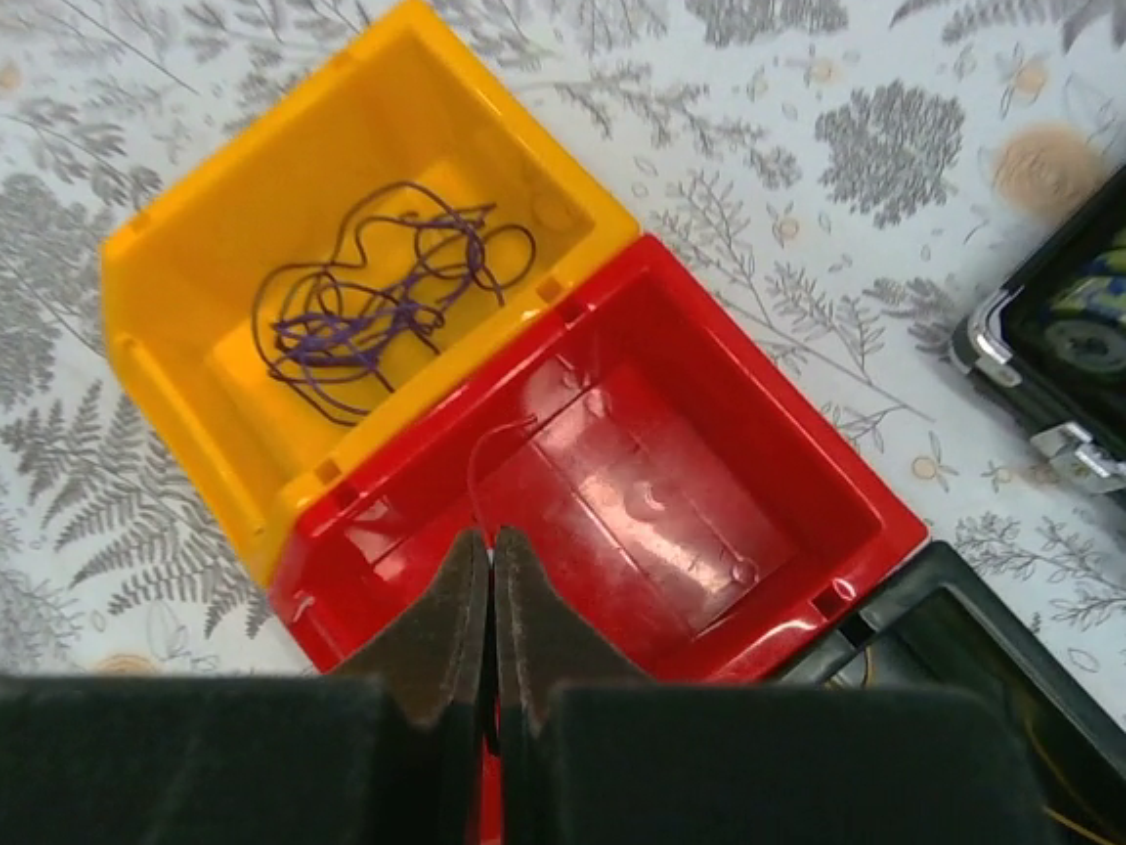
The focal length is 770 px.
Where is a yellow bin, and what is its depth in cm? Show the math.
Pixel: (403, 106)
Opposite edges: (163, 433), (517, 102)
Size in pixels = √((517 - 163)² + (433 - 102)²) = 485 px
Actual size ≈ 17.6 cm
Depth = focal length · actual size / size in pixels = 770 · 17.6 / 485 = 27.9 cm
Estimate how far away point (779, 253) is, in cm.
30.6
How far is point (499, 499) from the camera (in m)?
0.30
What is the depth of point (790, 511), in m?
0.26
